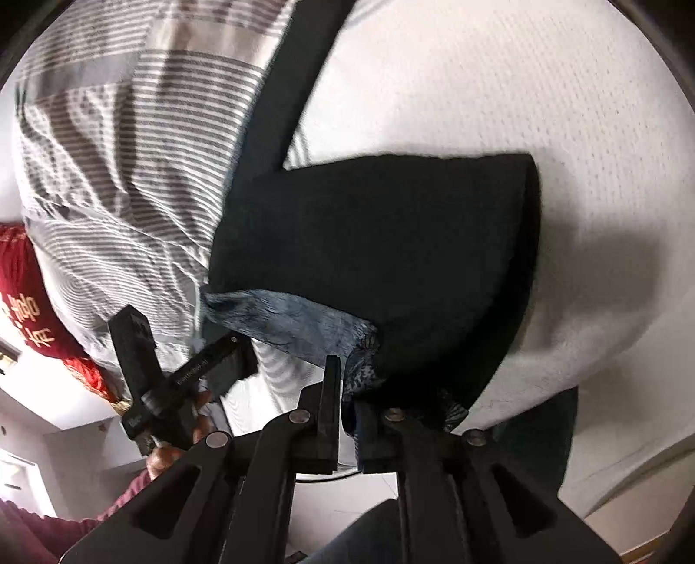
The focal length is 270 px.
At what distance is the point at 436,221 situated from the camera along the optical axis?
0.384ft

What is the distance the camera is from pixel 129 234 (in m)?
0.444

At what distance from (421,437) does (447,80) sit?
0.170 m

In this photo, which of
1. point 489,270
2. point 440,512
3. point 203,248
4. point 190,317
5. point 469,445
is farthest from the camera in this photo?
point 190,317

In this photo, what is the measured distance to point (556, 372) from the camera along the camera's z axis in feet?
0.344

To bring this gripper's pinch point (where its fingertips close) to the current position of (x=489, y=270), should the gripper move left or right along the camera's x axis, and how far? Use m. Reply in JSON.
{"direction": "right", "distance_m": 0.061}

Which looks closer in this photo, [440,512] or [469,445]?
[440,512]

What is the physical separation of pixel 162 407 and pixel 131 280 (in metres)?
0.514

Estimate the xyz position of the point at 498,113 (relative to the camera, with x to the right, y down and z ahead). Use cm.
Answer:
(7.8, -9.2, 9.7)

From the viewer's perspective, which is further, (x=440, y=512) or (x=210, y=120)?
(x=210, y=120)

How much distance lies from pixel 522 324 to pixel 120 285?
2.598 ft

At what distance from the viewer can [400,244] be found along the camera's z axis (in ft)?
0.423

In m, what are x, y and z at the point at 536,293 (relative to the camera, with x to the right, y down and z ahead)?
(0.096, 0.000, 0.109)

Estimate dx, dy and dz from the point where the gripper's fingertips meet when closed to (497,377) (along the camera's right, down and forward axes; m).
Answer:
(0.087, 0.012, 0.002)

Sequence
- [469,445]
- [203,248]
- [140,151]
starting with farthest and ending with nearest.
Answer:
[203,248], [140,151], [469,445]

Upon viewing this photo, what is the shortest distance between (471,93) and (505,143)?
35mm

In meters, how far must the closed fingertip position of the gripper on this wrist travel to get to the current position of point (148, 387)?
0.204

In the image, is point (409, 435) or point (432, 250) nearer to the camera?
point (409, 435)

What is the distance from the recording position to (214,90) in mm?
266

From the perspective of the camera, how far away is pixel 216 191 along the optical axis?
0.377m

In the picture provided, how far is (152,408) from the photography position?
0.187 m

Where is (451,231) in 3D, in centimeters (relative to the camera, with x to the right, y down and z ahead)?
(4.8, -2.8, 11.3)

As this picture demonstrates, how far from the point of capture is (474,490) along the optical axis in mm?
48

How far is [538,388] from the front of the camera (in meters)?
0.114

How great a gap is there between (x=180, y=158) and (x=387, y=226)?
15.62 inches

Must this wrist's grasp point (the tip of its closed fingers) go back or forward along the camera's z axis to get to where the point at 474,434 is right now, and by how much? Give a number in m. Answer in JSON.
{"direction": "back", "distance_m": 0.063}

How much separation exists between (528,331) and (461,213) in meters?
0.071
